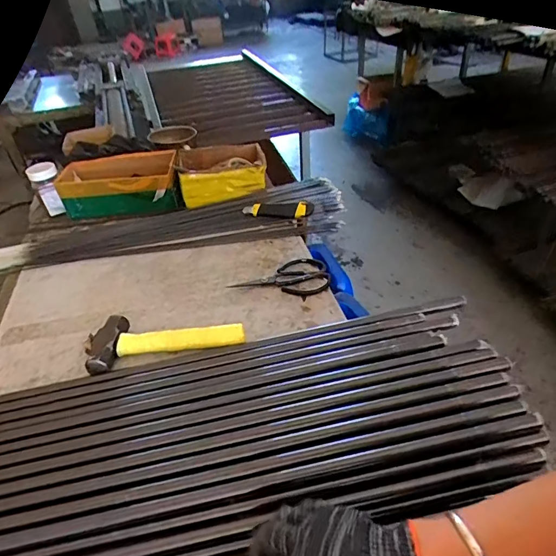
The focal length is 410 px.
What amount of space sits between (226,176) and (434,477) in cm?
75.1

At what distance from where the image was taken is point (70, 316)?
0.739 meters

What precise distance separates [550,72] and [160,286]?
6.856 ft

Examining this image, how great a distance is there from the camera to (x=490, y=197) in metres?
2.193

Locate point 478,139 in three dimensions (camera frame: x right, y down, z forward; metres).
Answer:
(0.951, -0.658, 1.963)

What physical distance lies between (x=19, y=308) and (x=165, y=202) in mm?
378

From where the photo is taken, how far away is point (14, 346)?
68.6cm

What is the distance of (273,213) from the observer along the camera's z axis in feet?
3.080

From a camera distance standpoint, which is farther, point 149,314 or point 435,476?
point 149,314

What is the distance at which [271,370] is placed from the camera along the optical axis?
589 millimetres

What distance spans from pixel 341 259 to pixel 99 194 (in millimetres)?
1424

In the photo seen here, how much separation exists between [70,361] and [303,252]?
18.34 inches

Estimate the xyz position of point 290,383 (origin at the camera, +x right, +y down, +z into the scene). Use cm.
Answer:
(1.6, 14.2, 55.7)

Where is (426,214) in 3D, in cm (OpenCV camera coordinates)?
(84.7, -35.9, 235.8)

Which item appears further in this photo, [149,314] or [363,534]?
[149,314]

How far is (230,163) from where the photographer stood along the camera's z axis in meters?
1.009

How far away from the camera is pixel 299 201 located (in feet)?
3.097

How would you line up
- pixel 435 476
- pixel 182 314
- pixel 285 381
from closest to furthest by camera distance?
pixel 435 476, pixel 285 381, pixel 182 314

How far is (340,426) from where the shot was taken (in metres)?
0.490

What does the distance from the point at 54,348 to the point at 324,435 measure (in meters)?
0.473

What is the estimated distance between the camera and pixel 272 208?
36.93 inches

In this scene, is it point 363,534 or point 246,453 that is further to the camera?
point 246,453

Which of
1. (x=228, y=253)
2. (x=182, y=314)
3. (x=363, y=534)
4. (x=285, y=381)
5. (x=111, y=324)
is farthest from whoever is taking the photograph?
(x=228, y=253)
